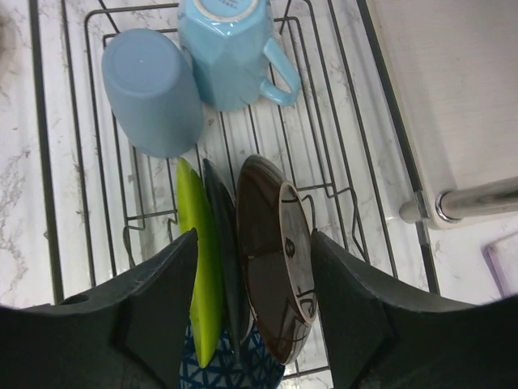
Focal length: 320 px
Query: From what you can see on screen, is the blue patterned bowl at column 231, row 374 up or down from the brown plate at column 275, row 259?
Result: down
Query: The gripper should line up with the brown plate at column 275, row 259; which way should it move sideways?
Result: right
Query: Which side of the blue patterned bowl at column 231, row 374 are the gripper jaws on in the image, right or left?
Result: right
